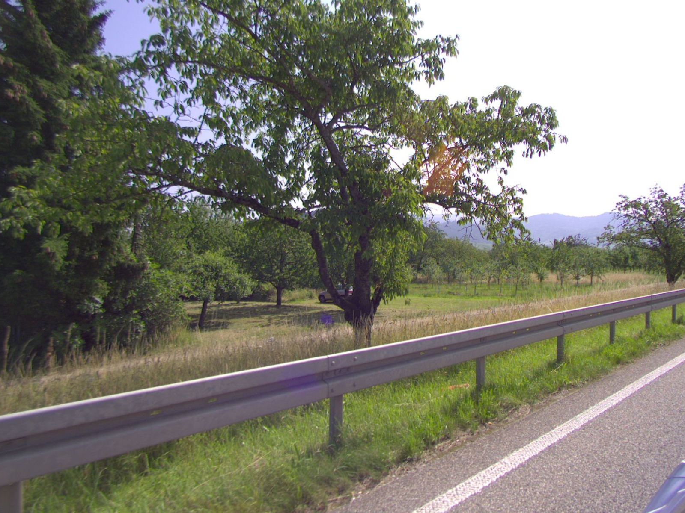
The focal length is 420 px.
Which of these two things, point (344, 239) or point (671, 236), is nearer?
point (344, 239)

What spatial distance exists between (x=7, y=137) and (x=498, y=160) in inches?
550

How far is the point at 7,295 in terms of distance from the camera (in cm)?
1323

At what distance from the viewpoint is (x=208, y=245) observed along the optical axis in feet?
136

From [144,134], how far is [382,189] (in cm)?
375

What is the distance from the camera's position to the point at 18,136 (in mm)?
13088

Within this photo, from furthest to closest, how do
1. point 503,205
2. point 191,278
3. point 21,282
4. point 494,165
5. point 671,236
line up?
point 671,236
point 191,278
point 21,282
point 494,165
point 503,205

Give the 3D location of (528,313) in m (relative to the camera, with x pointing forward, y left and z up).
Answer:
(9.92, -4.40, -1.31)

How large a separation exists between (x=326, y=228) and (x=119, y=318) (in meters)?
10.8

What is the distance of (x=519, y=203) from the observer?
9.20 meters

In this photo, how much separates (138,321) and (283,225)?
953cm

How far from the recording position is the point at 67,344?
14117 mm

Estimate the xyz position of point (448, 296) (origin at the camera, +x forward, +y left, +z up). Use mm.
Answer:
(38818, -9738, -3583)

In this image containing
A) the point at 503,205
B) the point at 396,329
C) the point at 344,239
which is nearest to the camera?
the point at 344,239

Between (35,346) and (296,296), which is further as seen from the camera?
(296,296)

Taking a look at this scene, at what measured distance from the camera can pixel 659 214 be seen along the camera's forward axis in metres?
27.0

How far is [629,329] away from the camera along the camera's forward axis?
8.75 meters

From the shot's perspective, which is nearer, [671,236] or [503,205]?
[503,205]

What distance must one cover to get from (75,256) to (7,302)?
2223mm

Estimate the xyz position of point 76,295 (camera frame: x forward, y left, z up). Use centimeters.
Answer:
(1387, 851, -120)

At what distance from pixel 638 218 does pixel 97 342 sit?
105ft

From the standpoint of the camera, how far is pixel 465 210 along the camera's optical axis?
35.2ft

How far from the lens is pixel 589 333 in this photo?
9667 millimetres
